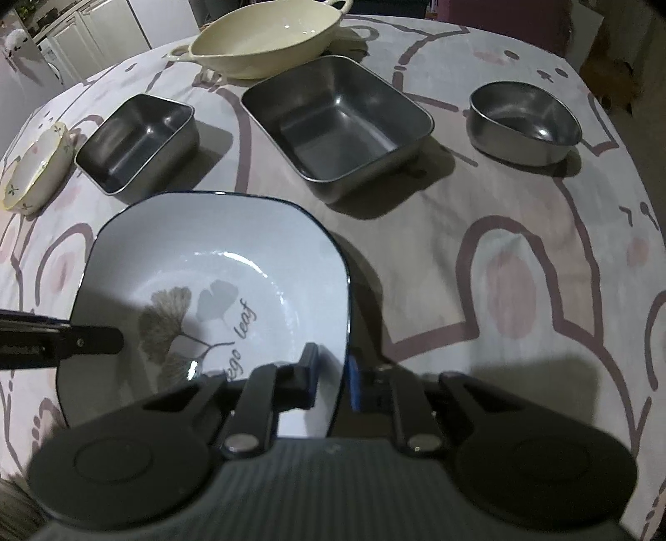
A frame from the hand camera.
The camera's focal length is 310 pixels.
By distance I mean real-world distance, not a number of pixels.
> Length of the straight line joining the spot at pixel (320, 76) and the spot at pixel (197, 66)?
roughly 23.0 centimeters
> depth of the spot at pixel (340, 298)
roughly 14.2 centimeters
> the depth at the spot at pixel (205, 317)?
roughly 17.8 centimeters
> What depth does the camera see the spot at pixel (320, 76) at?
roughly 24.6 centimeters
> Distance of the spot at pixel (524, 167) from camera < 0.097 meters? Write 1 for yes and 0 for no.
0
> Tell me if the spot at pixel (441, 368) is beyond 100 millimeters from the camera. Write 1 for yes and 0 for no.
1
